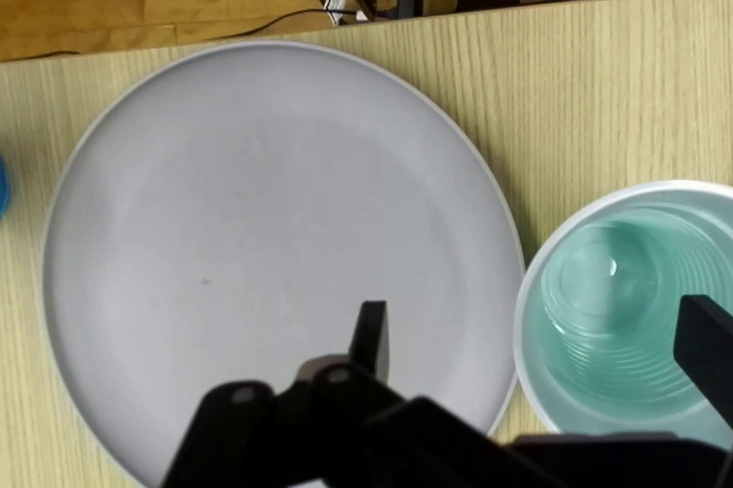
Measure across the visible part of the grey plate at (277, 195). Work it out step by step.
Actual span: about 25.8 cm
Edges: (43, 294), (508, 211)
Span in pixels = sqrt((508 - 43)^2 + (294 - 211)^2) = 472 px
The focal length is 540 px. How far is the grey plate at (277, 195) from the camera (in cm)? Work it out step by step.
Distance = focal length * actual span / span in pixels = 540 * 25.8 / 472 = 29.5 cm
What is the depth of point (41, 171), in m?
0.30
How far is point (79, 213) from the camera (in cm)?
29.4
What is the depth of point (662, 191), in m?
0.16
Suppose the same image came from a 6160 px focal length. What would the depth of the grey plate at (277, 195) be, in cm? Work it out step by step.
Distance = focal length * actual span / span in pixels = 6160 * 25.8 / 472 = 336.7 cm
